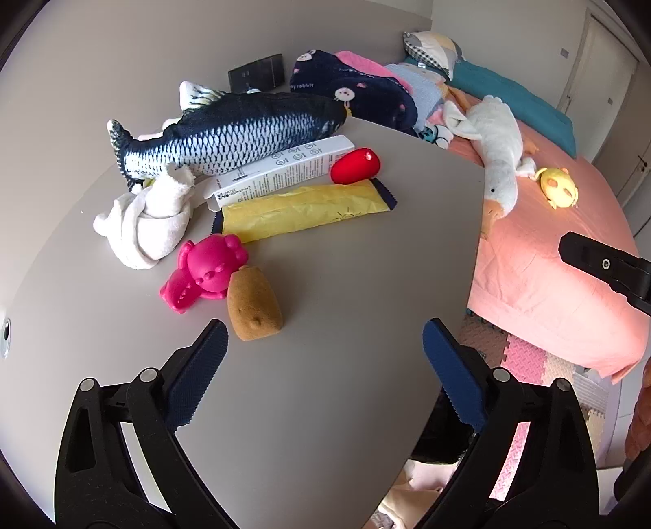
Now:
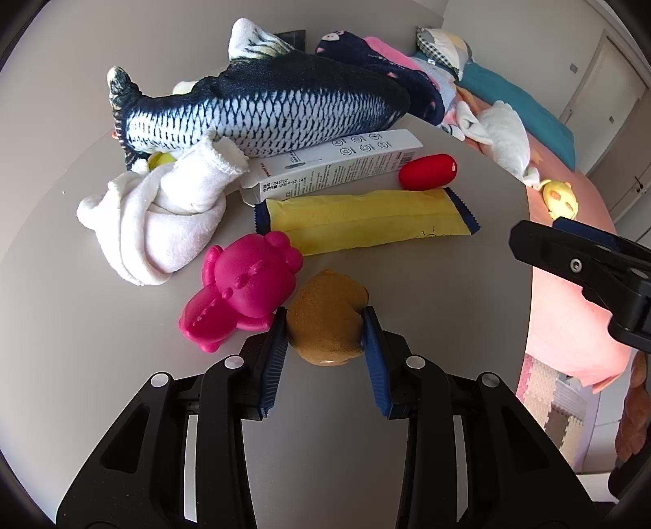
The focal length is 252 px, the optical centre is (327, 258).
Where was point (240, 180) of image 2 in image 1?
[203, 193]
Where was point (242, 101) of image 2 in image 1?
[193, 138]
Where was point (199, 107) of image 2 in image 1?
[167, 146]
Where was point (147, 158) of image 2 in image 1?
[142, 182]
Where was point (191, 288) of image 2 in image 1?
[171, 269]
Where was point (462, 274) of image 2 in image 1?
[386, 250]
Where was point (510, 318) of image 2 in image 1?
[442, 290]
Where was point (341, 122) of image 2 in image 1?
[271, 140]
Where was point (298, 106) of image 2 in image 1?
[231, 135]
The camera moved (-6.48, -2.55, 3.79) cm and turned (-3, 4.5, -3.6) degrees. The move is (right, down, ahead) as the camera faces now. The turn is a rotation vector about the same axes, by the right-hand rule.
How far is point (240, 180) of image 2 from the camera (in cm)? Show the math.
Match in image 1: (203, 193)
Lens distortion: too large to triangulate
Estimated depth: about 14.7 cm
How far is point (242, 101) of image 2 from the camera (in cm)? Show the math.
Match in image 1: (193, 138)
Lens distortion: too large to triangulate
Estimated depth: about 10.8 cm
